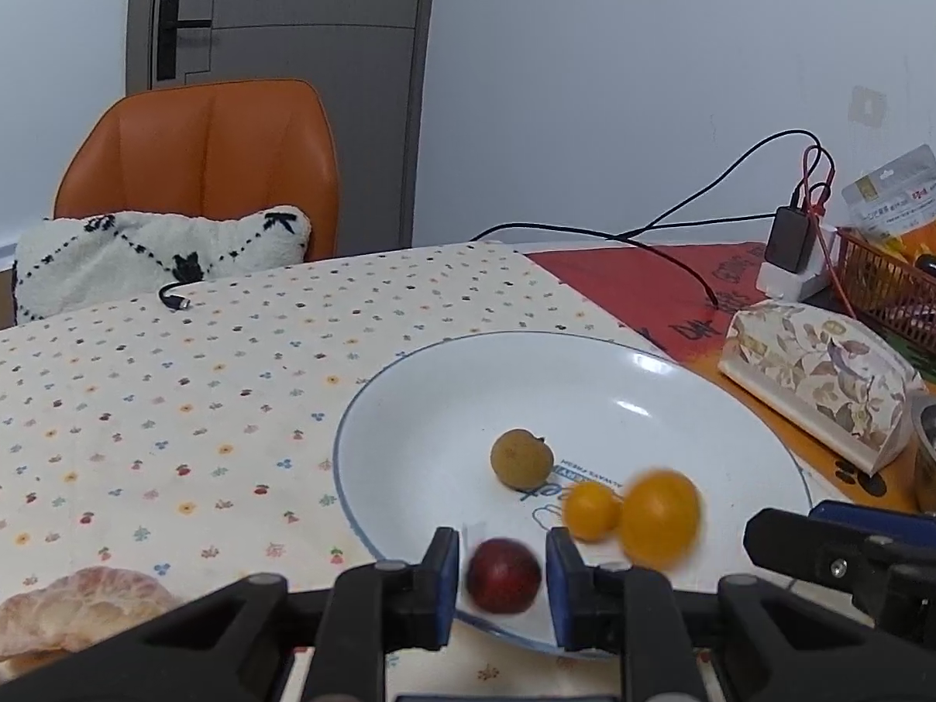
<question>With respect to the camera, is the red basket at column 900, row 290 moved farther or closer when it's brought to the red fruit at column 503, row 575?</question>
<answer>closer</answer>
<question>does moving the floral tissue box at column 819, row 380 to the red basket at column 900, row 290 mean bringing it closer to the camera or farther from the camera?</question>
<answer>farther</answer>
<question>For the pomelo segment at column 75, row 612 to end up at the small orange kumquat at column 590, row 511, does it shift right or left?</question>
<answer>right</answer>
